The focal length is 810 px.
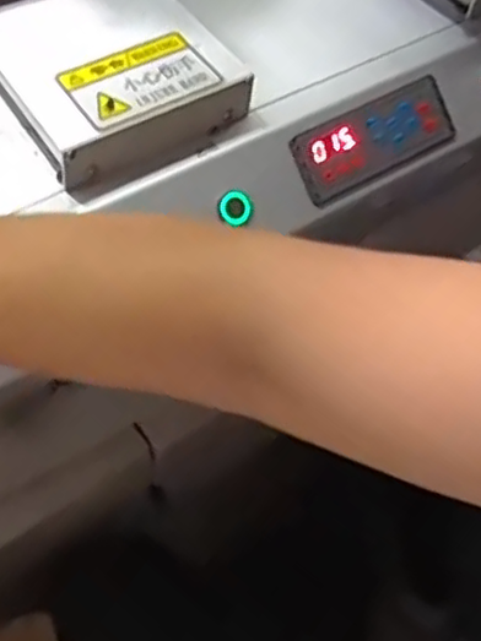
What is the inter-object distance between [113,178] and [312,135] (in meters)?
0.12

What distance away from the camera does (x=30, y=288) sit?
29.5cm

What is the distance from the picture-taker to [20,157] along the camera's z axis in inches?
16.63

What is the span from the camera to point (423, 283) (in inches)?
11.00

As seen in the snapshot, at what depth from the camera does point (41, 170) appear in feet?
1.37

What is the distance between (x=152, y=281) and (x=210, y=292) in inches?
0.83

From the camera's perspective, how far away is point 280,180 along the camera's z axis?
0.46 metres

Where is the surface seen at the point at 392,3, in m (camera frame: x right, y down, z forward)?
(0.106, -0.222, 0.547)

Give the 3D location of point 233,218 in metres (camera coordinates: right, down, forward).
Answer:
(-0.004, -0.058, 0.446)

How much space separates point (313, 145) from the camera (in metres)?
0.47

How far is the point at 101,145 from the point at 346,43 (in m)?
0.23

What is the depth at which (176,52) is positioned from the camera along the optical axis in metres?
0.44

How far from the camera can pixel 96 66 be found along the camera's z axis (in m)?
0.42

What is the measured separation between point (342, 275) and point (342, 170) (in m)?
0.20

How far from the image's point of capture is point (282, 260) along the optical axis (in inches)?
11.40

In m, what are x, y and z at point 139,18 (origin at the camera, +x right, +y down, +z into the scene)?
(-0.059, -0.178, 0.453)

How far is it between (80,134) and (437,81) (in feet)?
0.79
